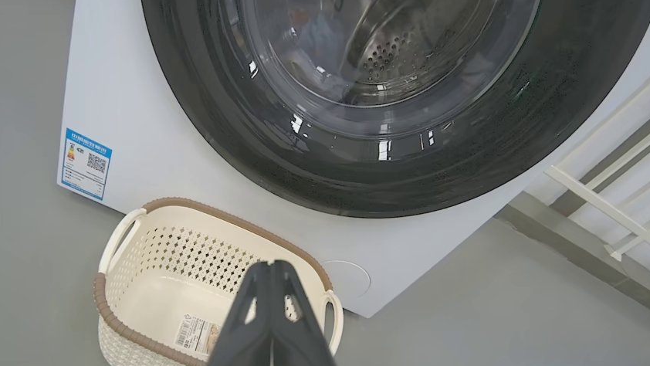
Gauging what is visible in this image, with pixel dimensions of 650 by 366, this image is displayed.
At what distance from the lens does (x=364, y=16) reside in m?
0.415

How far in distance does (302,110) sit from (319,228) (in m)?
0.178

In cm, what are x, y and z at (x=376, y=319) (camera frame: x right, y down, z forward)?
(9.4, 25.6, 69.8)

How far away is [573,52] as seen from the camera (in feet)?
1.206

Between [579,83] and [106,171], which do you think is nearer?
[579,83]

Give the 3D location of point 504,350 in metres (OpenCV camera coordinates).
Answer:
(0.391, 0.369, 0.838)

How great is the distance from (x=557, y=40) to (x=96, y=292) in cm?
49.6

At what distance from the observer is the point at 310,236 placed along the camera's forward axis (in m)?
0.556

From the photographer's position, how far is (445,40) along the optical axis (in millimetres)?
425

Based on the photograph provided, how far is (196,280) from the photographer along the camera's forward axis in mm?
544

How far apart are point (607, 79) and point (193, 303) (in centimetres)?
54.5

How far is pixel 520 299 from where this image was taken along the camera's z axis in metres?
1.056

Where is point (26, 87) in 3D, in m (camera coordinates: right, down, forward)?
(-0.567, -0.184, 0.652)

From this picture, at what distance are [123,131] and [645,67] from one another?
1.922 feet

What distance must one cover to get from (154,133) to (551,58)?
44.1cm

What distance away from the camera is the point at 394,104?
46.0 cm

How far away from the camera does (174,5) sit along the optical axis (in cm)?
35.3

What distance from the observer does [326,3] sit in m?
0.407

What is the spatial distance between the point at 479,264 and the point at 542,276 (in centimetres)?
31.5

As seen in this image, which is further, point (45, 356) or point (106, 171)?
point (106, 171)
